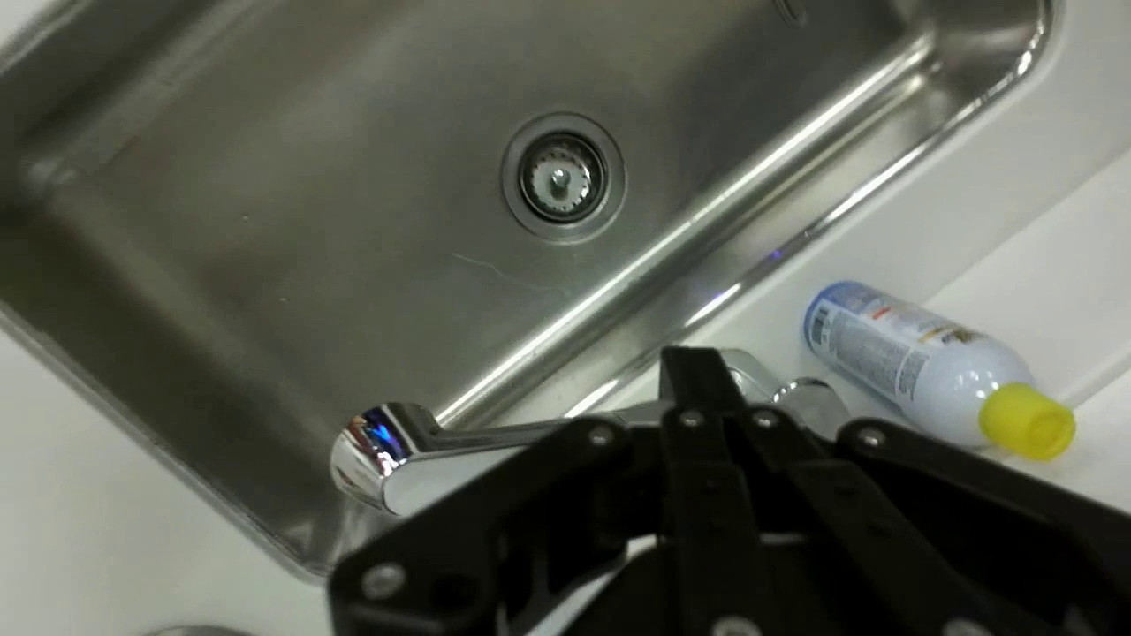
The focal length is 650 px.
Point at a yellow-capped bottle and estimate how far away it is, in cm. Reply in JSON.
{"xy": [952, 376], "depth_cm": 35.9}
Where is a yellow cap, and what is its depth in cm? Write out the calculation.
Location: (1027, 422)
Opposite edges: (1010, 450), (1043, 395)
Apparent size = sqrt((1043 - 1010)^2 + (450 - 395)^2) = 64 px
True size ≈ 3.2 cm
Depth = focal length * true size / apparent size = 650 * 3.2 / 64 = 32.5 cm
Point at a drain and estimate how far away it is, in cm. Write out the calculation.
Location: (563, 166)
Opposite edges: (563, 113), (563, 241)
Apparent size = 241 - 113 = 128 px
True size ≈ 11.4 cm
Depth = focal length * true size / apparent size = 650 * 11.4 / 128 = 57.9 cm
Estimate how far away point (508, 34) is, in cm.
54.8
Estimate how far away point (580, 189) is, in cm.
59.5
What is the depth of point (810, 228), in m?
0.519
